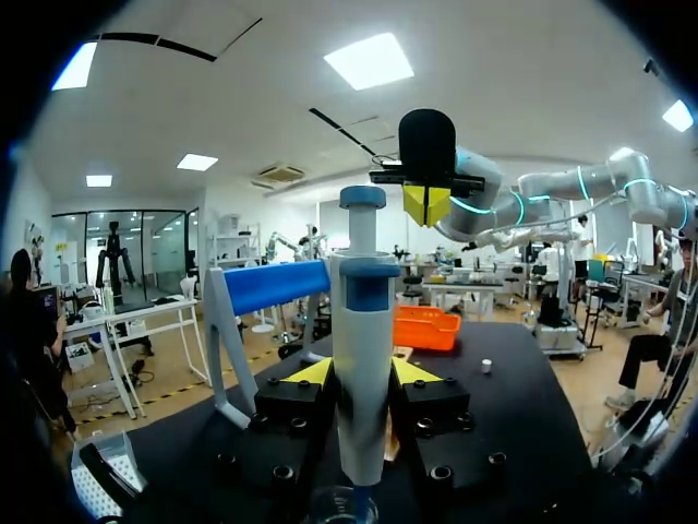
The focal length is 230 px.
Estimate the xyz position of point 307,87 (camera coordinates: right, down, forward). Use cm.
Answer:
(-50.7, -177.6, 165.0)

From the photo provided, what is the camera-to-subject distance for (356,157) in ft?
11.73

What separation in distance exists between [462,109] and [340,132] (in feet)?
5.21

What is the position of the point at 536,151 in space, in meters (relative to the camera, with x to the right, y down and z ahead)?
(2.823, -1.957, 2.515)

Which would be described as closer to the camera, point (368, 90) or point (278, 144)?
point (368, 90)

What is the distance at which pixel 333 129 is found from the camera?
2.56 metres

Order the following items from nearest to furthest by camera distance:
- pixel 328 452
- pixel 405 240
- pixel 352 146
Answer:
pixel 328 452
pixel 352 146
pixel 405 240

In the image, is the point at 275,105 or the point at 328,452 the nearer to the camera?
the point at 328,452

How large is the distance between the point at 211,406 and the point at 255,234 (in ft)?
17.17

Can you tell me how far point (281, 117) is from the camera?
2.12 m

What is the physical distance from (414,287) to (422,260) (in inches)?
27.15

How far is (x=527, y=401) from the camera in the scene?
0.31m

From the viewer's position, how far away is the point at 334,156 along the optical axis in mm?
3480

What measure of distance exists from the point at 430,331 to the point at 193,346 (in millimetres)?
2828

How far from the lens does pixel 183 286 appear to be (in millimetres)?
1354

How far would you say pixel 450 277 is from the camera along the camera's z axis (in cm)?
196.3

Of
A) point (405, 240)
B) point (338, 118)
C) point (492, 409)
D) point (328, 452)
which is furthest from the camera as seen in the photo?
point (405, 240)

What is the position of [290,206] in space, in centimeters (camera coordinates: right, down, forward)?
(-186.9, -179.1, 588.6)

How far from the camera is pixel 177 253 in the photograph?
14.293 ft

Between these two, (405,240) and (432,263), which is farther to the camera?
(405,240)

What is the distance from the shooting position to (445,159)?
0.24 m

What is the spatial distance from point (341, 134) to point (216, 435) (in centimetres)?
326.6

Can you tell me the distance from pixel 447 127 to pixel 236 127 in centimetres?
295.5
